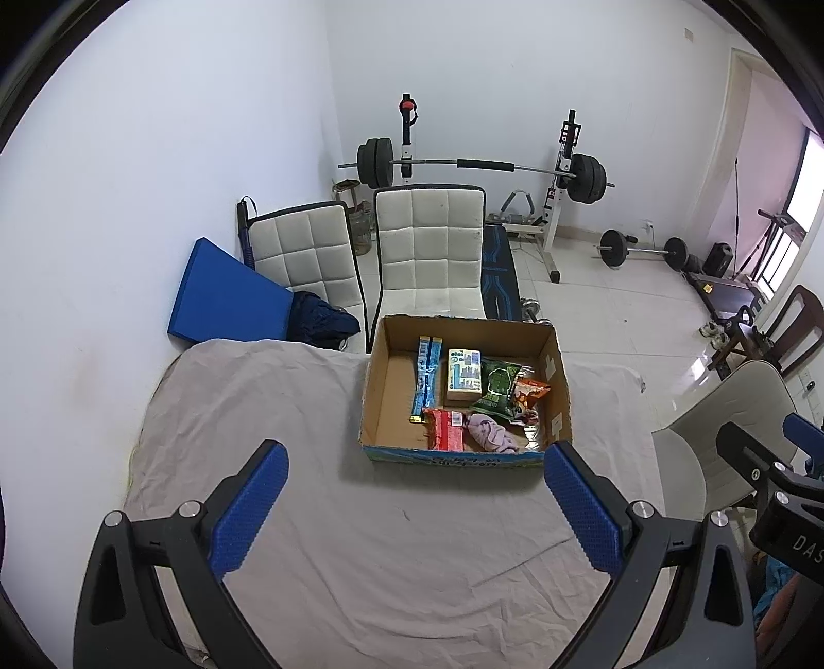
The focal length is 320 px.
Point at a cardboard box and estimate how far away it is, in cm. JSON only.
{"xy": [390, 437], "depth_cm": 55.9}
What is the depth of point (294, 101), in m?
1.065
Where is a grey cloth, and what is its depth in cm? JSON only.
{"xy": [373, 565], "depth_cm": 41.8}
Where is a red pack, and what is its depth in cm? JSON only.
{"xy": [444, 423], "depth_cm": 54.2}
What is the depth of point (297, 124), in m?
1.165
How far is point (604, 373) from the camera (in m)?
0.622
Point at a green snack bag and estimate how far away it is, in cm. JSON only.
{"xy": [499, 377], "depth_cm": 57.3}
